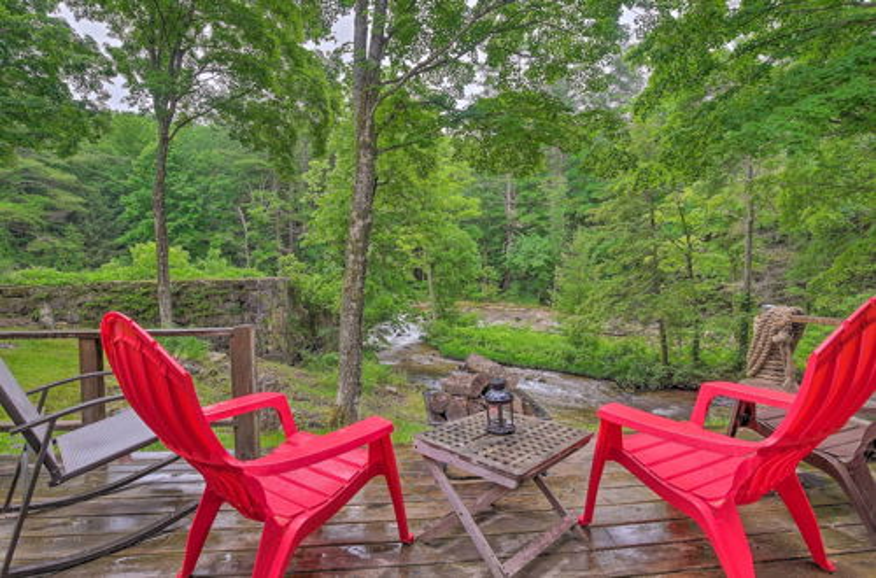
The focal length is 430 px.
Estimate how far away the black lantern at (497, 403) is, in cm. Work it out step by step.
Endpoints: (497, 377), (500, 435)
Real size ≈ 26.3 cm
Apparent size = √((500 - 497)² + (435 - 377)²) = 58 px
Distance from the camera = focal length × real size / apparent size = 430 × 26.3 / 58 = 195.0 cm
